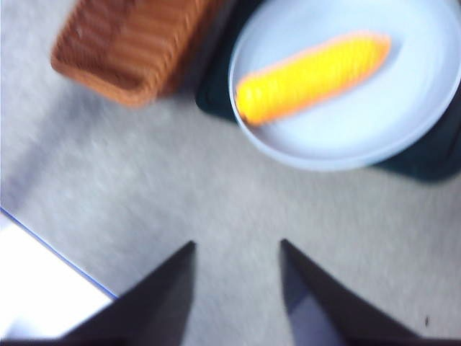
The gripper's remaining advance to be level with the corn seen at x=313, y=75 is 7 in.
The gripper's remaining advance to be level with the basket seen at x=133, y=43 is 14 in.
The lateral move that lines the hand up with the basket seen at x=133, y=43 is 5 in left.
In gripper coordinates, the vertical delta from the gripper's pointing axis to the basket seen at x=133, y=43 is 3 in up.
